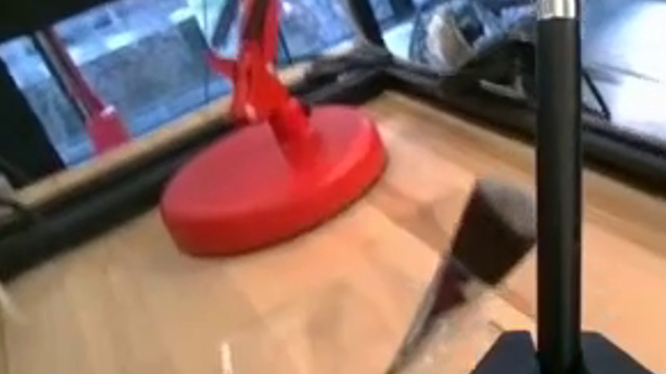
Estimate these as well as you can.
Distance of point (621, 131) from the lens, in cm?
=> 37.8 cm
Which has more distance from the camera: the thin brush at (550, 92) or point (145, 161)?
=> point (145, 161)
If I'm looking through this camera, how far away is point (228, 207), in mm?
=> 453 mm
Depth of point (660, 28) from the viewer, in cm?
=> 270.9 cm
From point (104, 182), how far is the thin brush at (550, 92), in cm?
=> 53.0 cm
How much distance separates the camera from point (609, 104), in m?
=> 2.310 m
